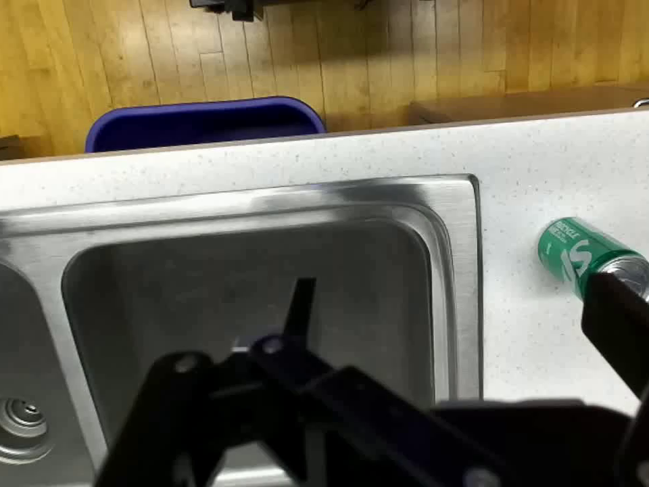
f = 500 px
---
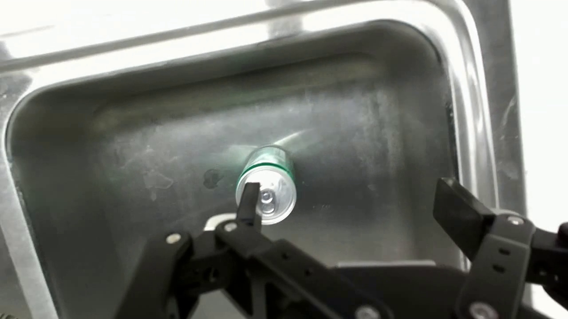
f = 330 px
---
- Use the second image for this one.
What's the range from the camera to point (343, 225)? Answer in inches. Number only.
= 14.6
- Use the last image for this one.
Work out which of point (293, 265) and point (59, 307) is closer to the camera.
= point (293, 265)
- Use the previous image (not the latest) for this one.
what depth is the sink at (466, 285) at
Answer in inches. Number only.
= 18.8
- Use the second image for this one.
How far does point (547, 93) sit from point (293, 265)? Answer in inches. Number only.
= 11.3
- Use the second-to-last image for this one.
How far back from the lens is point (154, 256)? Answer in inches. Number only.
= 23.1
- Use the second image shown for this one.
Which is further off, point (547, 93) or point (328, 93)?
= point (328, 93)
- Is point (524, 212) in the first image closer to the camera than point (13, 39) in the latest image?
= nope
